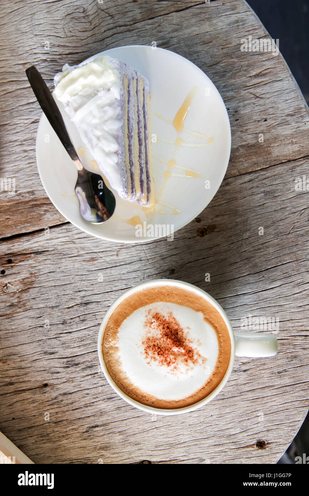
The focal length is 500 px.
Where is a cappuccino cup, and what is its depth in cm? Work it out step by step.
Pixel: (172, 346)
Opposite edges: (97, 344), (276, 349)
Apparent span = √((276 - 97)² + (349 - 344)²) = 179 px
Actual span ≈ 13.6 cm
Depth = focal length · actual span / apparent span = 500 · 13.6 / 179 = 38.0 cm
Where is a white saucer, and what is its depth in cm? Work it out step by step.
Pixel: (188, 156)
Opposite edges: (75, 224), (214, 87)
Apparent span = √((214 - 75)² + (224 - 87)²) = 195 px
Actual span ≈ 15.8 cm
Depth = focal length · actual span / apparent span = 500 · 15.8 / 195 = 40.5 cm
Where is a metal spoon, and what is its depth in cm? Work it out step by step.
Pixel: (86, 180)
Opposite edges: (30, 67), (104, 220)
Apparent span = √((104 - 30)² + (220 - 67)²) = 170 px
Actual span ≈ 13.6 cm
Depth = focal length · actual span / apparent span = 500 · 13.6 / 170 = 40.0 cm
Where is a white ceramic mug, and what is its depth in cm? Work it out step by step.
Pixel: (236, 343)
Opposite edges: (97, 344), (276, 344)
Apparent span = 276 - 97 = 179 px
Actual span ≈ 13.4 cm
Depth = focal length · actual span / apparent span = 500 · 13.4 / 179 = 37.4 cm
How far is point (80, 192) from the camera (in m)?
0.399
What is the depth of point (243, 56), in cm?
42.0
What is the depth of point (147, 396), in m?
0.383
